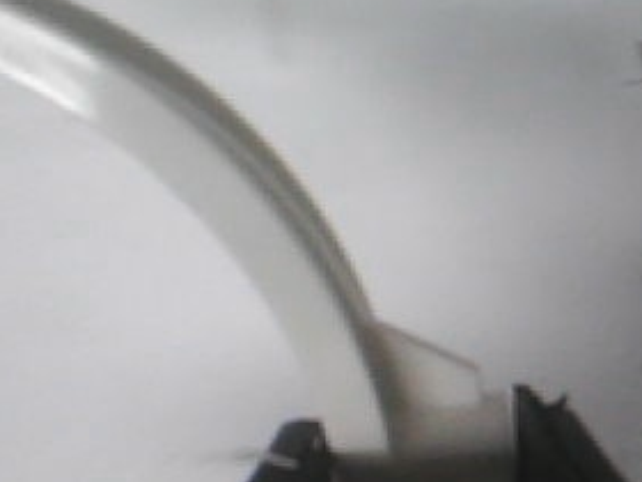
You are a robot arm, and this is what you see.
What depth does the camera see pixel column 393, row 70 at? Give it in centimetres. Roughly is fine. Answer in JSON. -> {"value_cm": 21}
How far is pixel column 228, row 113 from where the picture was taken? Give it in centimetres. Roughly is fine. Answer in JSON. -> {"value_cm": 11}
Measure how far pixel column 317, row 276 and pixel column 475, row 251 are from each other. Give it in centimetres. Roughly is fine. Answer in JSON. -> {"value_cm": 11}
